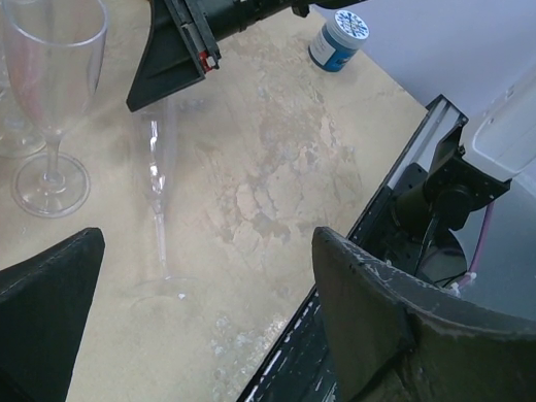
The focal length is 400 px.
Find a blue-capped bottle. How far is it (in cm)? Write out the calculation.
Position in the image: (341, 36)
Endpoints: (318, 64), (358, 17)
Span in pixels = √((358 − 318)² + (64 − 17)²) = 62 px
Physical span ≈ 8.9 cm
Distance = focal length × physical span ÷ span in pixels = 400 × 8.9 ÷ 62 = 57.4 cm
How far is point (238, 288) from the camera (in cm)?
40.2
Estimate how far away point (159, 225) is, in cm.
40.3
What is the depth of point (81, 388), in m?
0.313
